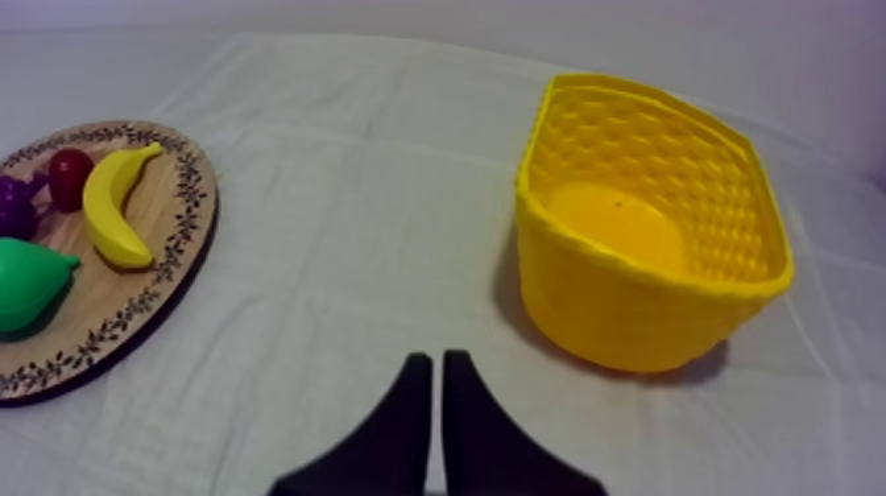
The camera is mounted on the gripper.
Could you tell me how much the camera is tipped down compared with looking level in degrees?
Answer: 46°
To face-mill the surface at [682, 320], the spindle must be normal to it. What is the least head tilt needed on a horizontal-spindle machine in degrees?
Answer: 6°
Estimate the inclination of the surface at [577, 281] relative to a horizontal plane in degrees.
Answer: 82°
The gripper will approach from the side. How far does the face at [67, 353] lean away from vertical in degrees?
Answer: 81°
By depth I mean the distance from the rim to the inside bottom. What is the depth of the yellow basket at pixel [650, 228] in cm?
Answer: 11 cm
